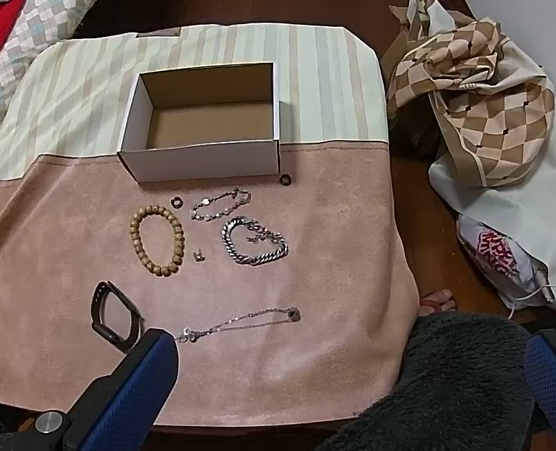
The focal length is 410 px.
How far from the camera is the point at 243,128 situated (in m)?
0.51

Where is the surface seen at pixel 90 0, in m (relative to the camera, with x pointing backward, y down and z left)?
(-0.731, -0.469, 0.426)

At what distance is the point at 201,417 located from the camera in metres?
0.38

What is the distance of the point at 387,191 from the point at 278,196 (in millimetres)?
129

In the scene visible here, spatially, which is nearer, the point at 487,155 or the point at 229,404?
the point at 229,404

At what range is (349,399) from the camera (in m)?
0.38

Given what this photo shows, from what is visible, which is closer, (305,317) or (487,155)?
(305,317)

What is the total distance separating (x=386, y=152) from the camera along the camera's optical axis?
501 mm

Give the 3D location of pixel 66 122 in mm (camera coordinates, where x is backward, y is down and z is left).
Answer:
(-533, -143, 312)

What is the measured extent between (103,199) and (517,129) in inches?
30.57

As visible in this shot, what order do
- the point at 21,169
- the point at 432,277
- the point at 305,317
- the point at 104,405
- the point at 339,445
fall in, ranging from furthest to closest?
the point at 432,277, the point at 21,169, the point at 305,317, the point at 339,445, the point at 104,405

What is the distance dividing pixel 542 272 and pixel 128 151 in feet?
2.38

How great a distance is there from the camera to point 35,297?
43.5 cm

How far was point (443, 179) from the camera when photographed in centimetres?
88.1

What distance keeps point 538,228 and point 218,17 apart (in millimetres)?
1157

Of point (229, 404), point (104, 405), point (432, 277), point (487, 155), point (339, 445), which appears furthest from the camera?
point (432, 277)

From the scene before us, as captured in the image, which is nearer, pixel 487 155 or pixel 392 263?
pixel 392 263

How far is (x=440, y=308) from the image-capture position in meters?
0.80

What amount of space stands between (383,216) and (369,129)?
121 millimetres

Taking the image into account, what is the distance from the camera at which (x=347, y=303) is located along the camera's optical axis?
0.42 meters

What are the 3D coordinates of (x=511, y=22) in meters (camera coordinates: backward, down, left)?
(-0.917, -0.573, -0.628)

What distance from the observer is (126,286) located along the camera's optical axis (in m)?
0.44

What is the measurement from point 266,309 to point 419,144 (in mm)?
680
